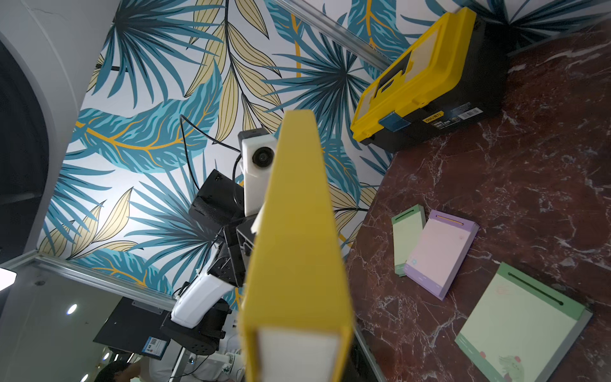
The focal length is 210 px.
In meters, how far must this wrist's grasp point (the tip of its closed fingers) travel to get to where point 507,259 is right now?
0.414

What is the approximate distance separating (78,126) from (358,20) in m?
0.880

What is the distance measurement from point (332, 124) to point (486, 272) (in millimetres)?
560

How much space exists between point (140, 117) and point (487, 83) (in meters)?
0.894

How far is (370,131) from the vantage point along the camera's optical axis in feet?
2.111

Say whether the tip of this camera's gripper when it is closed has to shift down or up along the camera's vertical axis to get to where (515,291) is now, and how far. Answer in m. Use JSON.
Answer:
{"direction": "down", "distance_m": 0.087}

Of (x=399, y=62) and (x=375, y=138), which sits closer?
(x=399, y=62)

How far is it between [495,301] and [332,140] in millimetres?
573

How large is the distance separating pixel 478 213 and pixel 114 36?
1002 mm

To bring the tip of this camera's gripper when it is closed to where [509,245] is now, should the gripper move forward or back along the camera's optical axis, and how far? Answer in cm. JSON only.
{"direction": "forward", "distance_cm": 24.9}

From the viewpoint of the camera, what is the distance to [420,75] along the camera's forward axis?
1.436 ft

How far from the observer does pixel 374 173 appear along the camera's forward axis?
0.808 m

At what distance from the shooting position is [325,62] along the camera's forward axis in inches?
28.48

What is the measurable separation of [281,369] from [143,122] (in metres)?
0.812

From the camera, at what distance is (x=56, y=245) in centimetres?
67.9

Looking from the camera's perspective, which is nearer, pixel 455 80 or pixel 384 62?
pixel 455 80

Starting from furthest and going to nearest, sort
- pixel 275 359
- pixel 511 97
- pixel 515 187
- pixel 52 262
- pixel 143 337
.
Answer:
pixel 143 337, pixel 52 262, pixel 511 97, pixel 515 187, pixel 275 359

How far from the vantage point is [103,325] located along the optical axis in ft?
2.466

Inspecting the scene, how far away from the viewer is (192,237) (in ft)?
2.436

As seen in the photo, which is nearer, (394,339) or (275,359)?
(275,359)

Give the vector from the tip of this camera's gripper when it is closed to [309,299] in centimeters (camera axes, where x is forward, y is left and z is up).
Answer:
(-6.2, -0.1, 3.4)

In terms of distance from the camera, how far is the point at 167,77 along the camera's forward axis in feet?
2.136

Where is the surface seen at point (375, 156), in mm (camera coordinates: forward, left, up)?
(799, -279, 110)

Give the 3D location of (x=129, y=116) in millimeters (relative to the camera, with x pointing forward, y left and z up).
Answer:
(650, 519, 201)

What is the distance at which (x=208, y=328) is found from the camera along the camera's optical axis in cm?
44.4

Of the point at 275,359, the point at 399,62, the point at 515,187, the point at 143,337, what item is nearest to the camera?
the point at 275,359

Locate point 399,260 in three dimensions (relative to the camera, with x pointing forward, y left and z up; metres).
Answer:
(0.525, -0.243, -0.166)
